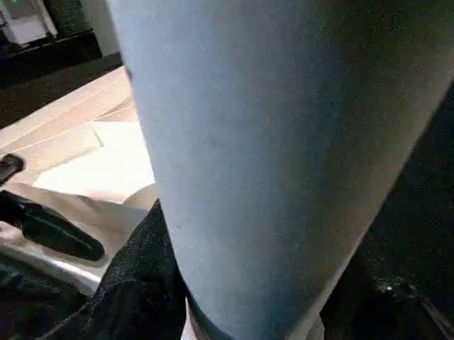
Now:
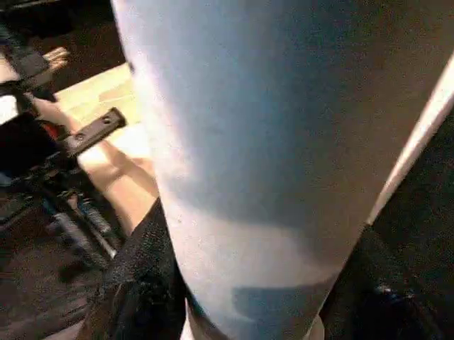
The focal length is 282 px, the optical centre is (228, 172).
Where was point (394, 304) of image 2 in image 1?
on the gripper
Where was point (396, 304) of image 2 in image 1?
on the gripper
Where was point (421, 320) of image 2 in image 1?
on the gripper
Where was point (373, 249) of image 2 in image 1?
on the gripper
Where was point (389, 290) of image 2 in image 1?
on the gripper
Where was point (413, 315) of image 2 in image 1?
on the gripper
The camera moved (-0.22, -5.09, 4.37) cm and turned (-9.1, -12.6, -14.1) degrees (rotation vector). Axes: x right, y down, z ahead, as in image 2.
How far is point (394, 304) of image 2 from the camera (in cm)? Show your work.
In image 1: it moves with the camera, so can't triangulate
Depth ≈ 6.4 cm
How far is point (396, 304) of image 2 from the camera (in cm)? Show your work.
In image 1: it moves with the camera, so can't triangulate
Depth ≈ 6.4 cm
